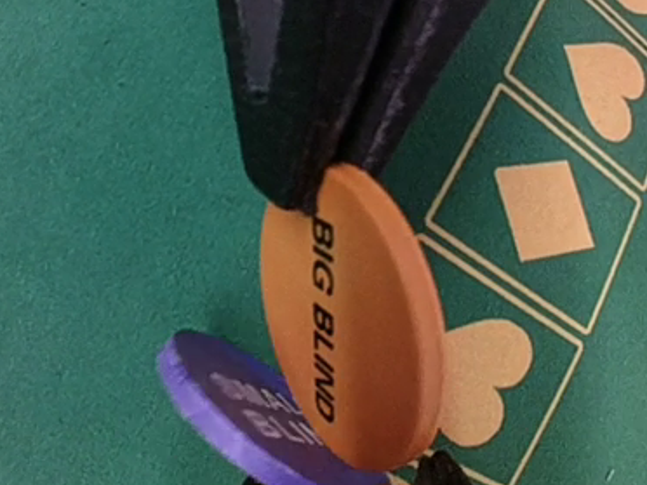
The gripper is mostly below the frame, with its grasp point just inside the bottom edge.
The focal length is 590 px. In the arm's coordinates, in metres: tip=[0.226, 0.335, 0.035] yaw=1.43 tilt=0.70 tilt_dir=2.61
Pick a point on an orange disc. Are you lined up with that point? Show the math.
Orange disc: pixel (353, 317)
Spot straight below the gripper: (354, 476)
Gap right in the image: about -0.005 m
Gap up in the image: about 0.029 m
Image right, in the arm's axes = (cos(yaw), sin(yaw)) = (cos(1.43), sin(1.43)) = (0.140, 0.990)
Image up, in the arm's axes = (-sin(yaw), cos(yaw)) = (-0.990, 0.140)
Move = gap right * image right + gap up * image up = -0.005 * (0.140, 0.990) + 0.029 * (-0.990, 0.140) = (-0.029, -0.001) m
Goal = tip + move = (0.226, 0.335) + (-0.029, -0.001) = (0.197, 0.334) m
Length of the move = sqrt((-0.029)^2 + (-0.001)^2) = 0.029 m
Lined up (within 0.02 m)? 0.029 >= 0.02, so no
